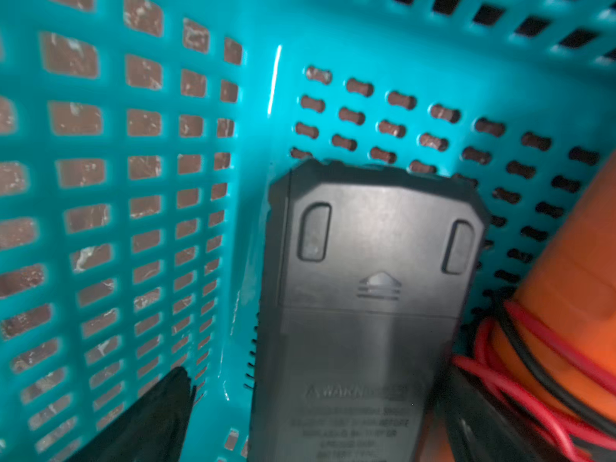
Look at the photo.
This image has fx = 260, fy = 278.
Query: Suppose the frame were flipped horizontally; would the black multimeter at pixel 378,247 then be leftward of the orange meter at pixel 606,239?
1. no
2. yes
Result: 1
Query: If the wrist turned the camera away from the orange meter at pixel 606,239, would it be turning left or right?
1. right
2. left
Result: 2
